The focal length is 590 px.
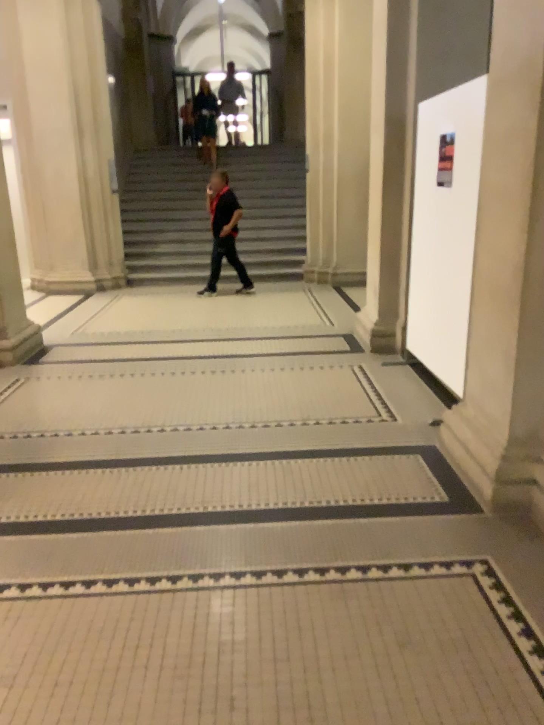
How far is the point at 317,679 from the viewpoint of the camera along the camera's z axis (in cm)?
177

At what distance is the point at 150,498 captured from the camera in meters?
2.82

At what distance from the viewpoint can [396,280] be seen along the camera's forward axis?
4793mm

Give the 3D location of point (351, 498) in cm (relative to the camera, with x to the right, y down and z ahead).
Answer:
(38, 68, 279)

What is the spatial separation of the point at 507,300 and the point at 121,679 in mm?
2096

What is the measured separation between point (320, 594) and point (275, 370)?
2600 millimetres

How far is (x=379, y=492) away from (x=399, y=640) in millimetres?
959

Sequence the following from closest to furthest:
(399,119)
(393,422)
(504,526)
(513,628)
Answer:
1. (513,628)
2. (504,526)
3. (393,422)
4. (399,119)

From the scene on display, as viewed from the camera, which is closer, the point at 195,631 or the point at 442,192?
the point at 195,631

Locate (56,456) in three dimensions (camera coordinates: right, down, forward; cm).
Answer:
(-119, 57, 330)

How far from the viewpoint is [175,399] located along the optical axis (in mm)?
4086

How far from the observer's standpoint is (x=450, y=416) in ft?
10.5

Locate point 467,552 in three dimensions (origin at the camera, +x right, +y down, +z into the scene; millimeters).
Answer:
(781, 785, 2352)

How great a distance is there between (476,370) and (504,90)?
124 cm

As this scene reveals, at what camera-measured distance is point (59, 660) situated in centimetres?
186

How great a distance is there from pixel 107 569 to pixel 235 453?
3.70 feet

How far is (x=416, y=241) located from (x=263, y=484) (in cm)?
235

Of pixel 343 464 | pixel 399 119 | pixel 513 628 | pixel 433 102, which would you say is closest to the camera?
pixel 513 628

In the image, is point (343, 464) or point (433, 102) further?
point (433, 102)

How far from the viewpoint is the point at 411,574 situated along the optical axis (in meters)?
2.22

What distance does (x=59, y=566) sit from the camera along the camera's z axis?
2.31 meters

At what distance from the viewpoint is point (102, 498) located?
2.83 meters

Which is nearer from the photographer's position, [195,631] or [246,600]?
[195,631]
